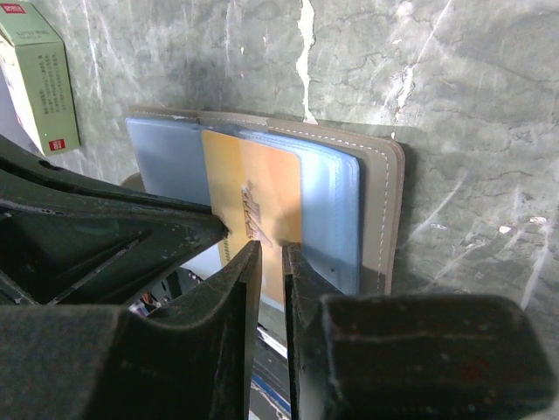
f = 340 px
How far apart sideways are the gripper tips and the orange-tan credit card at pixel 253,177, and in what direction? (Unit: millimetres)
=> 11 millimetres left.
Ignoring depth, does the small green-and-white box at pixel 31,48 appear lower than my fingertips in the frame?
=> No.
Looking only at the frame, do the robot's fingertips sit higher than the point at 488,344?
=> Yes.
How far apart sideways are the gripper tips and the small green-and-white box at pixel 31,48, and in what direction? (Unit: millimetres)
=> 179 millimetres left.
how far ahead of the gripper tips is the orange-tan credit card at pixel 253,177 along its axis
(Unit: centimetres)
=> 2.0 centimetres.
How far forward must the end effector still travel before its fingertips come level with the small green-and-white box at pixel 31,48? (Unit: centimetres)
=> 15.9 centimetres.
